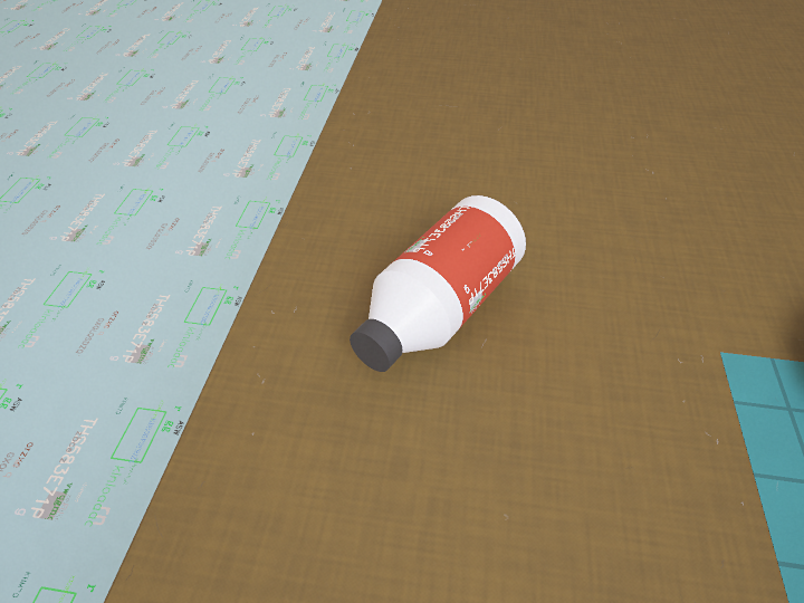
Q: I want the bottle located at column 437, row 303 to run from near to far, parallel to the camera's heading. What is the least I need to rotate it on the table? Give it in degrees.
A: 36°
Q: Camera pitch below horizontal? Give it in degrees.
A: 47°
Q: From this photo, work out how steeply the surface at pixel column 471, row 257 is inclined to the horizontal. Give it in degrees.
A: 34°
